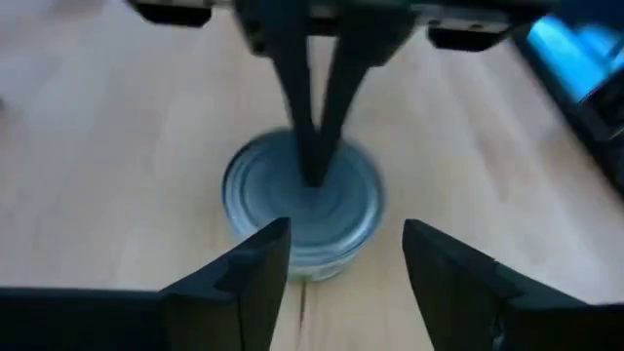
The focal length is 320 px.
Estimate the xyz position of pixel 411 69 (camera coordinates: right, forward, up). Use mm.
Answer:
(83, 270, 93)

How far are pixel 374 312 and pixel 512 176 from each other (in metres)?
0.137

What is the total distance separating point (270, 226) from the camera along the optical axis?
9.8cm

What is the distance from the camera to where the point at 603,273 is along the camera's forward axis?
17.9 cm

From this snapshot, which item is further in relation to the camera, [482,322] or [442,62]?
[442,62]

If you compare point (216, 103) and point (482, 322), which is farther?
point (216, 103)

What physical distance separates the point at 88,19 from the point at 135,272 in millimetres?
237

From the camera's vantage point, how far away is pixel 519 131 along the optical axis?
23.9cm

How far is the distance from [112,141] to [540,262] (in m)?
0.268

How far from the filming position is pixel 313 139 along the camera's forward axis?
13.1 centimetres

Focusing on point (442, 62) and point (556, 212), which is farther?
point (442, 62)

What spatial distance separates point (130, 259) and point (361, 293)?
118 millimetres

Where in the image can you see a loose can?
(303, 211)

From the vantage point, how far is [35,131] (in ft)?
0.644

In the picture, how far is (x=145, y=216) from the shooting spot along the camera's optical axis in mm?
172

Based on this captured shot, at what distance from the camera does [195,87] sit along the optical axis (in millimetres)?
232

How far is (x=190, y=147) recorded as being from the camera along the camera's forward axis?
201 mm

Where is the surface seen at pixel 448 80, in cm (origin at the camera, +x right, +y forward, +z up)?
(11.4, 26.6, 8.3)
